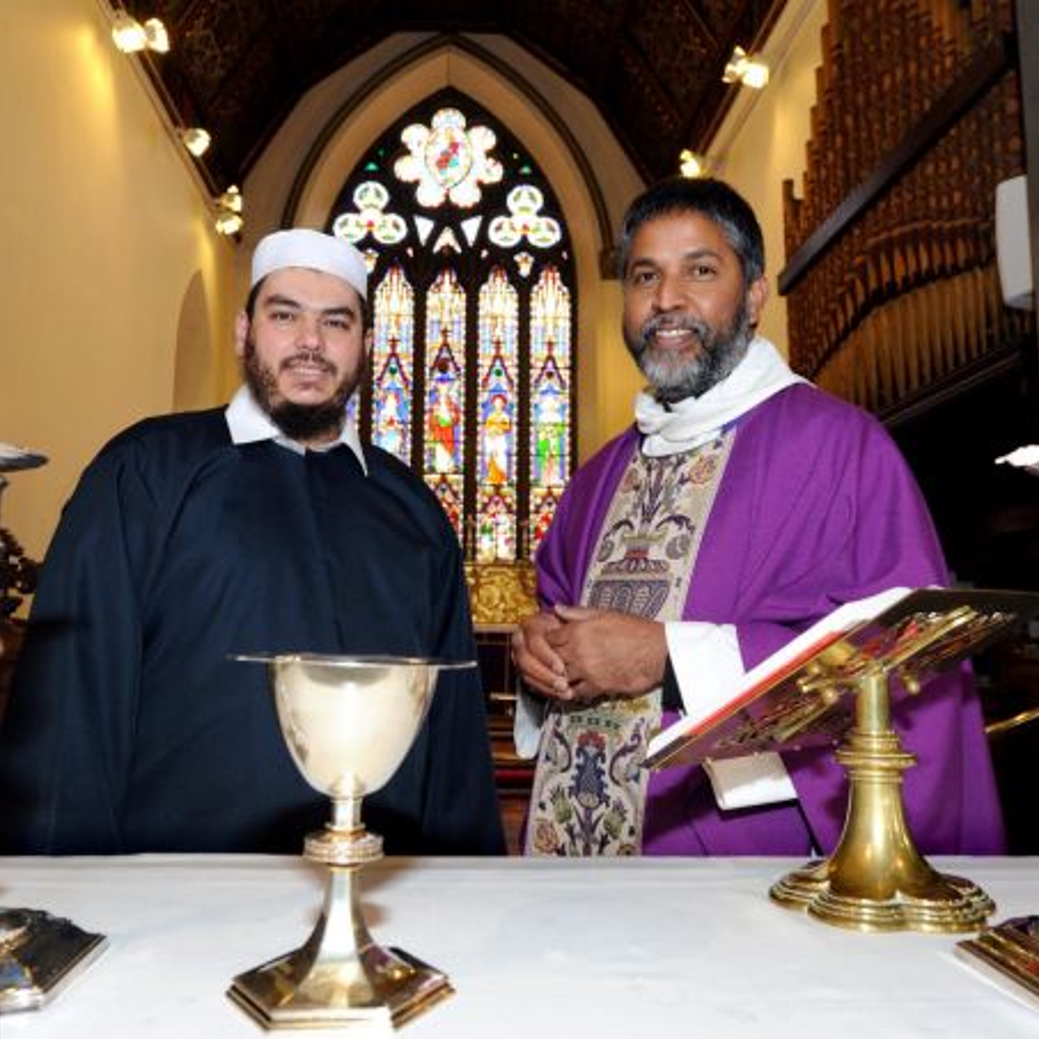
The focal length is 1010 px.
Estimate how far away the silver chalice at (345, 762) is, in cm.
85.4
